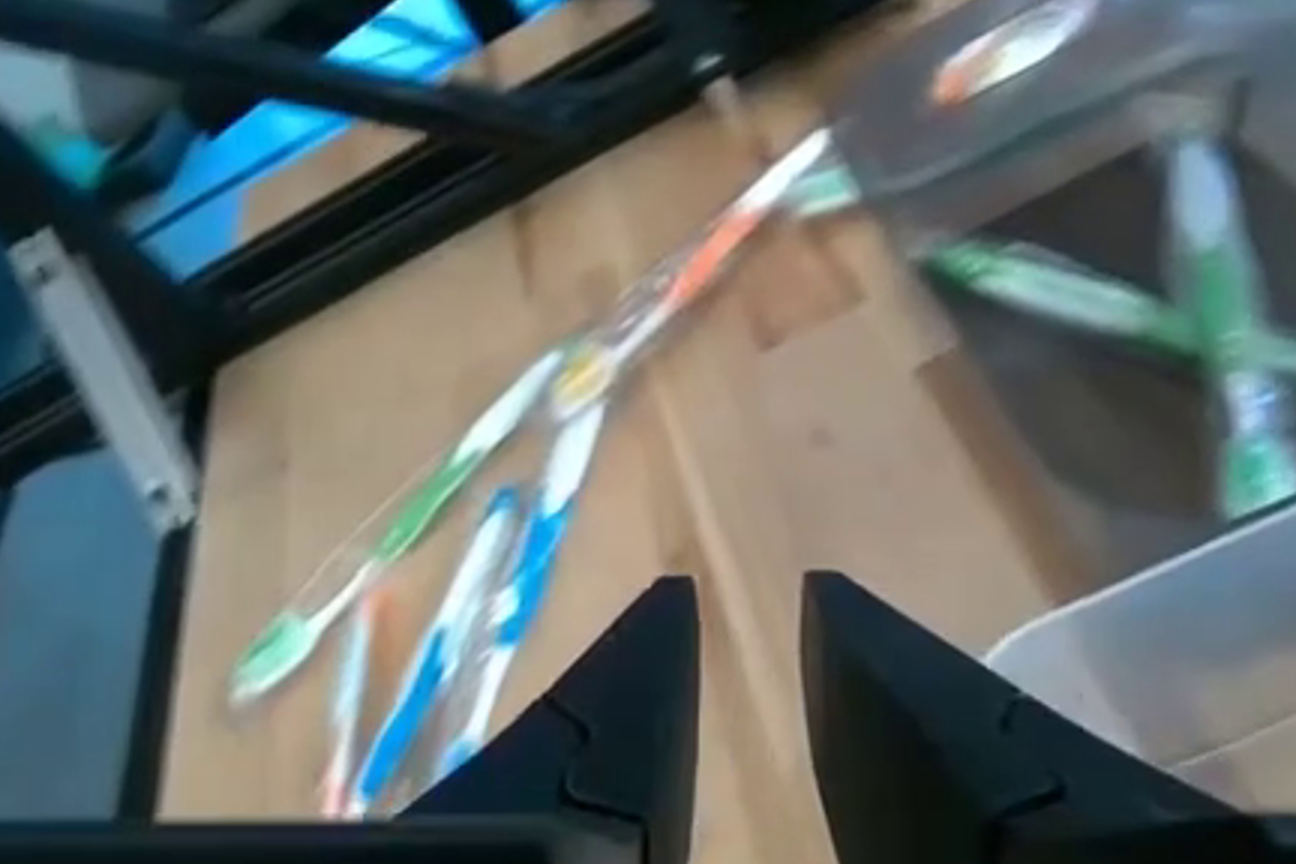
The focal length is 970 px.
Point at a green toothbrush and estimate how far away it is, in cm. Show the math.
Location: (280, 649)
Edges: (231, 698), (554, 375)
Apparent size = sqrt((554 - 231)^2 + (698 - 375)^2) = 457 px
True size ≈ 17.6 cm
Distance = focal length * true size / apparent size = 970 * 17.6 / 457 = 37.4 cm
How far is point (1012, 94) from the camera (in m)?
0.34
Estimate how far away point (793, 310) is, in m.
0.37
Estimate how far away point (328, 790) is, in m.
0.32
